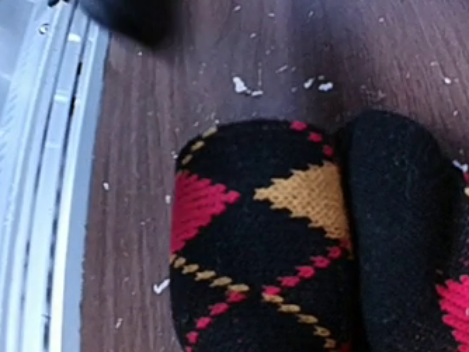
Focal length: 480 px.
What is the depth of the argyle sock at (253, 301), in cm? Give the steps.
Actual span ≈ 3.4 cm
Opposite edges: (172, 301), (353, 301)
Apparent span = 353 - 172 = 181 px
Distance = focal length × actual span / apparent span = 480 × 3.4 / 181 = 9.0 cm
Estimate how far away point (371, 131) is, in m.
0.099
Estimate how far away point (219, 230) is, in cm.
8.6
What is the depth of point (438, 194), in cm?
9.1
